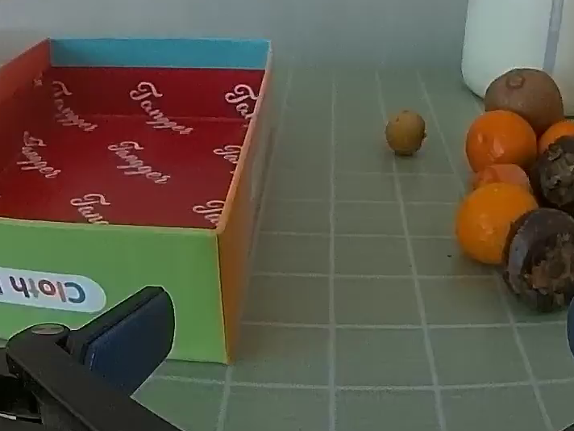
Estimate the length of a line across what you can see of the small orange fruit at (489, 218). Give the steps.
True size ≈ 3.7 cm
Endpoints: (466, 254), (512, 184)
Size in the image = √((512 - 466)² + (254 - 184)²) = 84 px
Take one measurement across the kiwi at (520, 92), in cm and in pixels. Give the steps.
True size ≈ 4.8 cm
Endpoints: (494, 80), (564, 114)
Size in the image = √((564 - 494)² + (114 - 80)²) = 78 px
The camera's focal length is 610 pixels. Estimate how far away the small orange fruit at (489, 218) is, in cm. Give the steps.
Depth = focal length · true size / size in the image = 610 · 3.7 / 84 = 26.9 cm
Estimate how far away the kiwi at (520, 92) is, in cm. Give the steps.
Depth = focal length · true size / size in the image = 610 · 4.8 / 78 = 37.5 cm
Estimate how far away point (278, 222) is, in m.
0.30
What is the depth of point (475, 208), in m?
0.26
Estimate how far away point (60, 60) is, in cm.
37.7
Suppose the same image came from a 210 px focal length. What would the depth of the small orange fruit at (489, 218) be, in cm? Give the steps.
Depth = focal length · true size / size in the image = 210 · 3.7 / 84 = 9.2 cm
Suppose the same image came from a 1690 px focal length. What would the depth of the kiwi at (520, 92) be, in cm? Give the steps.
Depth = focal length · true size / size in the image = 1690 · 4.8 / 78 = 104.0 cm
